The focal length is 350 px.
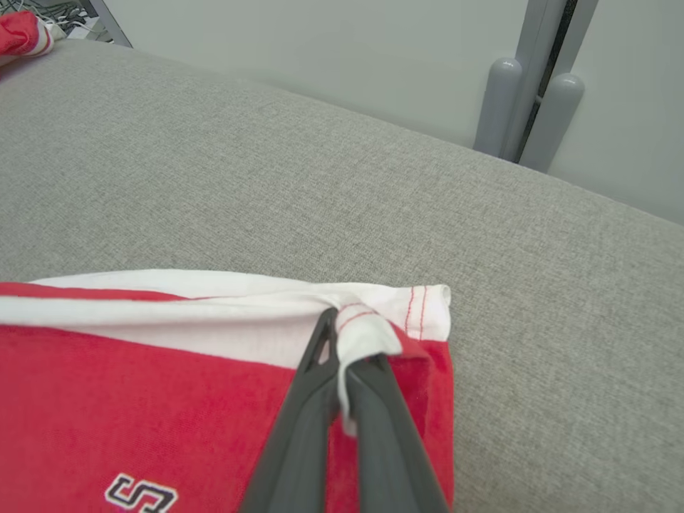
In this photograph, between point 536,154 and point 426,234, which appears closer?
point 426,234

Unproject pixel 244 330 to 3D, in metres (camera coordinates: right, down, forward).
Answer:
(-0.040, 0.030, 0.141)

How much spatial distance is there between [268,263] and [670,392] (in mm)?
164

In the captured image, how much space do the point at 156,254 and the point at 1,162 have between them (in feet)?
0.689

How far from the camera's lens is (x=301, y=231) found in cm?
17.9

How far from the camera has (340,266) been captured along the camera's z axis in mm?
163

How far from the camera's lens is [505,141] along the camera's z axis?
49.9cm

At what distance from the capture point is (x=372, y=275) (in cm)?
15.8

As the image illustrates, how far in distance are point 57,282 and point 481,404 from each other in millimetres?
207

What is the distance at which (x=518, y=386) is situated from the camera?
0.399 ft

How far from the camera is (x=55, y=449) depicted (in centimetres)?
12.3

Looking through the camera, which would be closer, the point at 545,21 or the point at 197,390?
the point at 197,390

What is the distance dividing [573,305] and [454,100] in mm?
455

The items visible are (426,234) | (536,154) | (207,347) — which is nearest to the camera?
(207,347)

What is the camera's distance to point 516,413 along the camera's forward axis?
0.116 m

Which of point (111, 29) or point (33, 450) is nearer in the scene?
point (33, 450)

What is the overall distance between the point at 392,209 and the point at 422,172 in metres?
0.034

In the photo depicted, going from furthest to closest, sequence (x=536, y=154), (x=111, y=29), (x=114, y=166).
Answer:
(x=111, y=29)
(x=536, y=154)
(x=114, y=166)

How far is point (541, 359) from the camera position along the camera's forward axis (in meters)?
0.127

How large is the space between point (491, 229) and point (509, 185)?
0.035m

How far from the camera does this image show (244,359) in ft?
0.455

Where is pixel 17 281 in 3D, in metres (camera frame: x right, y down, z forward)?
(-0.180, 0.014, 0.186)

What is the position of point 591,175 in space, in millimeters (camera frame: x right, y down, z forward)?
(336, -109, 480)
